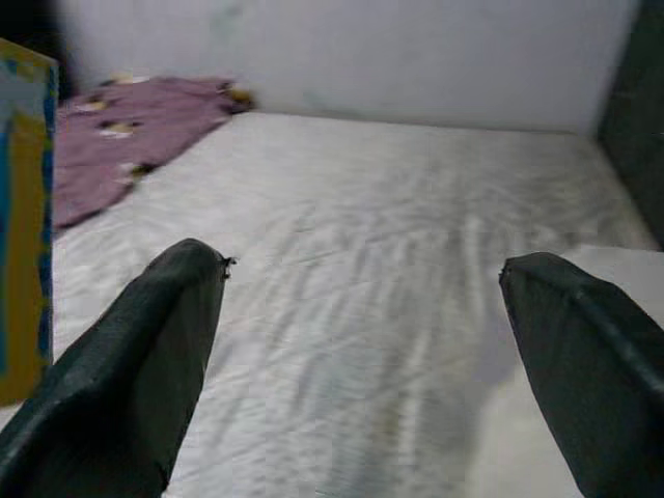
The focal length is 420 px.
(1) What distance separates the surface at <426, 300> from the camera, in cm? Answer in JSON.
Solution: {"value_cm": 67.4}
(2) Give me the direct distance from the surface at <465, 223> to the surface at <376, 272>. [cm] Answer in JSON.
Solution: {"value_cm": 24.3}
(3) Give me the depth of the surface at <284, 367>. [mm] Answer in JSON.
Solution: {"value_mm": 571}
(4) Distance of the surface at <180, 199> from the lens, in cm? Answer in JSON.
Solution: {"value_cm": 96.8}
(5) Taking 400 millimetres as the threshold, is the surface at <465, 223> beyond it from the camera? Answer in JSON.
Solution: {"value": true}
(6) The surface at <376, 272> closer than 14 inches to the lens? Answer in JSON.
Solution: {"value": false}
